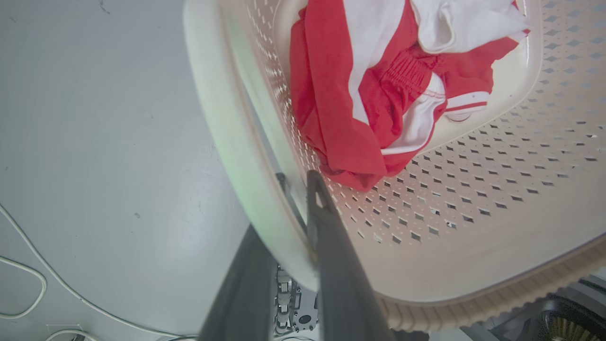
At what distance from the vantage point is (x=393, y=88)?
0.20 metres

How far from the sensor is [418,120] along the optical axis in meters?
0.21

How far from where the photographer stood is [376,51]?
0.18 metres

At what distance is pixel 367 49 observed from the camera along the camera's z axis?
17.1cm
